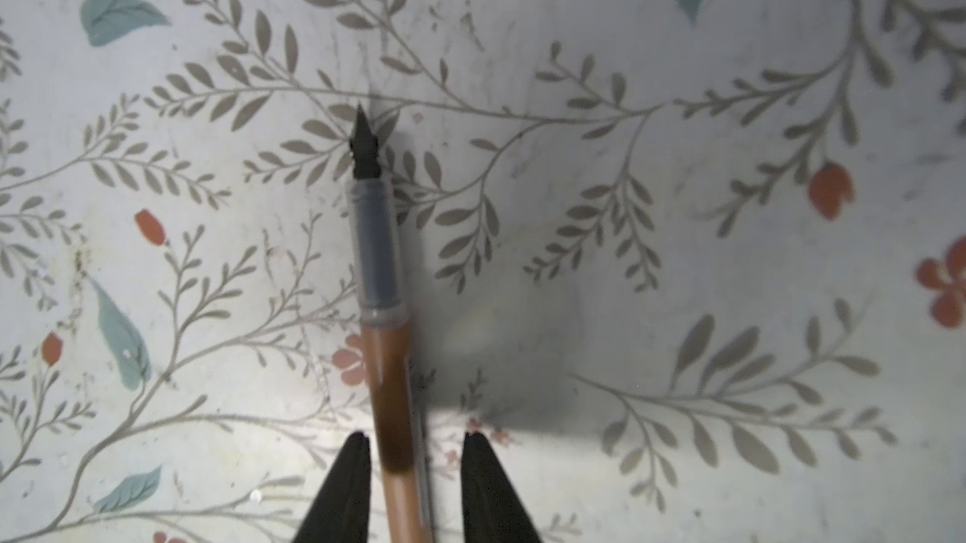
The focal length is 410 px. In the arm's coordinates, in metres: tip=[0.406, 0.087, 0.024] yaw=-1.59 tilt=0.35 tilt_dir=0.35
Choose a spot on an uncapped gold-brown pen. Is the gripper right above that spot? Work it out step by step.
Uncapped gold-brown pen: at (386, 372)
Spot straight below the gripper: (429, 432)
Error right in the image ≈ -0.009 m
Error up in the image ≈ 0.017 m
Image right, in the arm's axes = (cos(yaw), sin(yaw)) = (cos(-1.59), sin(-1.59)) = (-0.019, -1.000)
Image up, in the arm's axes = (-sin(yaw), cos(yaw)) = (1.000, -0.019)
Move = error right × image right + error up × image up = -0.009 × (-0.019, -1.000) + 0.017 × (1.000, -0.019) = (0.017, 0.009) m
Target = tip + move = (0.406, 0.087) + (0.017, 0.009) = (0.423, 0.096) m
Length of the move = √(0.017² + 0.009²) = 0.019 m
Lined up (within 0.02 m)? 0.019 < 0.02, so yes
